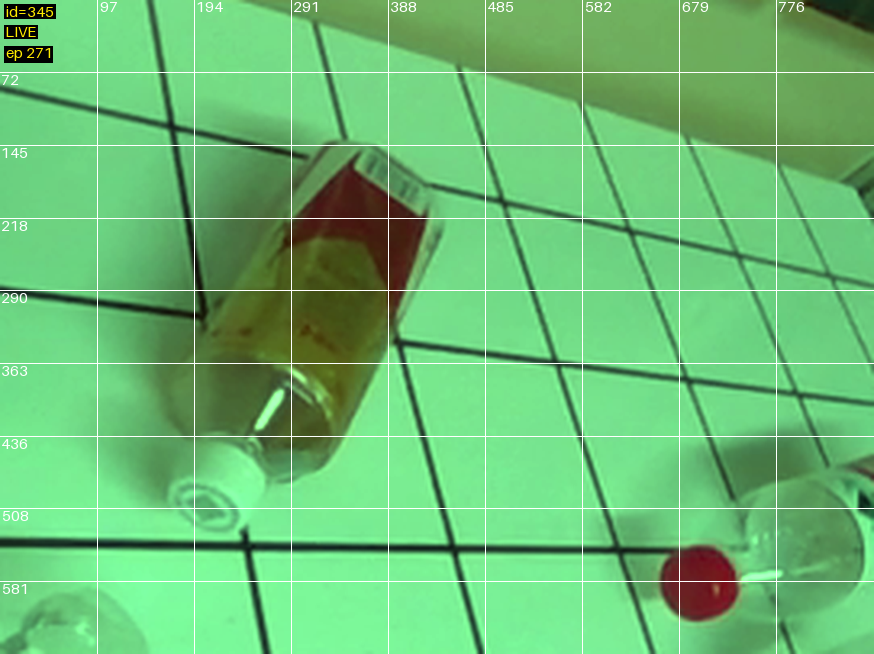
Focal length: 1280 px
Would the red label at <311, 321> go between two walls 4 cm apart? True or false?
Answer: false
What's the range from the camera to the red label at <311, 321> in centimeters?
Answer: 46.8
